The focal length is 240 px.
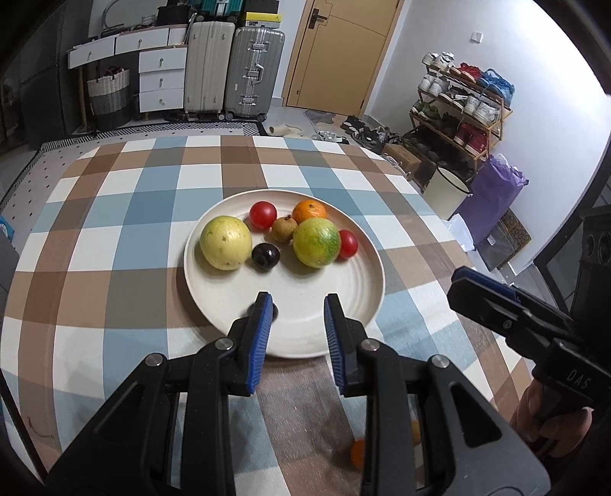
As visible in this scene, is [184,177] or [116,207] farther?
[184,177]

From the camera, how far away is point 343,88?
2660 mm

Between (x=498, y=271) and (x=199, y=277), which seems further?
(x=498, y=271)

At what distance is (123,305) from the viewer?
0.196 m

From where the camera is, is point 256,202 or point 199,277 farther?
point 256,202

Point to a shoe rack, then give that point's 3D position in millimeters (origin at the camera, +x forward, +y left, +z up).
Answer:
(462, 103), at (1216, -1220, 1014)

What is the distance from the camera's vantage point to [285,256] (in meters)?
0.296

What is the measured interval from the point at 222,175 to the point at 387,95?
3.096 metres

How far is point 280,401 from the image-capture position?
181 mm

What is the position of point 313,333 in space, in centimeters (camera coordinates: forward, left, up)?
(23.4, -1.5, -9.9)

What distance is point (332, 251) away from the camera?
26.1 cm

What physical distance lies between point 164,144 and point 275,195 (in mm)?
308

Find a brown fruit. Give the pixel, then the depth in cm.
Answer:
[283,228], 29.1 cm

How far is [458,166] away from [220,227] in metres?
1.950

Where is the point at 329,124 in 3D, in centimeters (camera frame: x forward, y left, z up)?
(241.7, -33.8, 129.8)

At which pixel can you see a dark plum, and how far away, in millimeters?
[265,256], 261 millimeters

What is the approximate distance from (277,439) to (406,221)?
421 mm

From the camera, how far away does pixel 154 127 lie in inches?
60.28

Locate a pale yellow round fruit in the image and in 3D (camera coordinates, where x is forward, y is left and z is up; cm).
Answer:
(226, 242), at (22.5, 7.2, -0.4)

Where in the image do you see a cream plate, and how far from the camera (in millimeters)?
(298, 282), 274 millimeters

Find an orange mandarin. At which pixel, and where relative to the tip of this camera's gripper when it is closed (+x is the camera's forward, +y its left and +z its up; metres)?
(310, 211), offset (0.177, -0.015, 0.071)

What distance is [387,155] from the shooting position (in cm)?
174.9

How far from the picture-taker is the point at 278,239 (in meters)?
0.298
